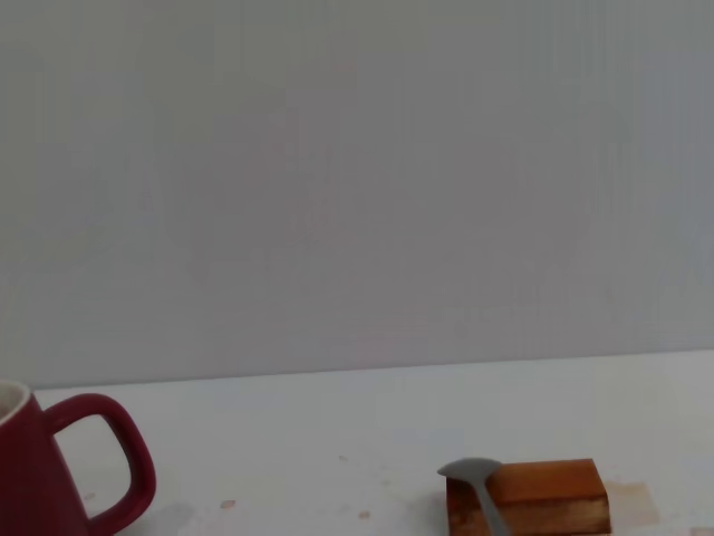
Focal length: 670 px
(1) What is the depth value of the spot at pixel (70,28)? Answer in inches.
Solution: 16in
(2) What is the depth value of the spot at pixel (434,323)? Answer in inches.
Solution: 18in
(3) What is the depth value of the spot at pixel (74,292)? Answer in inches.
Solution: 19in
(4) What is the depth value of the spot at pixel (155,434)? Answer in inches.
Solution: 16in
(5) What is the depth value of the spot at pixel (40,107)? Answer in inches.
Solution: 17in
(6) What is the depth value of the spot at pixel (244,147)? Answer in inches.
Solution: 17in
